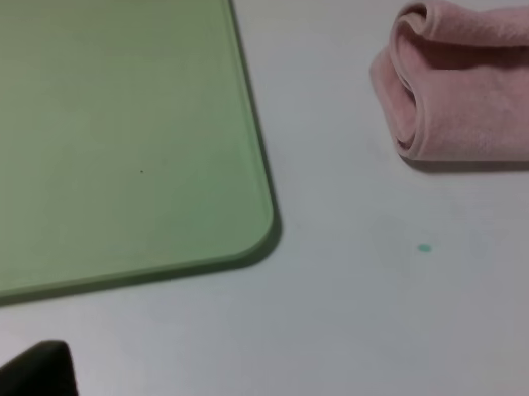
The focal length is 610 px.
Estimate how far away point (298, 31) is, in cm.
44.3
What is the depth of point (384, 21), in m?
0.451
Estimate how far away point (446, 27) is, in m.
0.360
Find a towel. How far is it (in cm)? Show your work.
Position in the image: (507, 84)
Edge pixels: (496, 10), (499, 161)
Span in pixels = √((499 − 496)² + (161 − 10)²) = 151 px
Real span ≈ 9.5 cm
Depth = focal length × real span / span in pixels = 610 × 9.5 / 151 = 38.4 cm
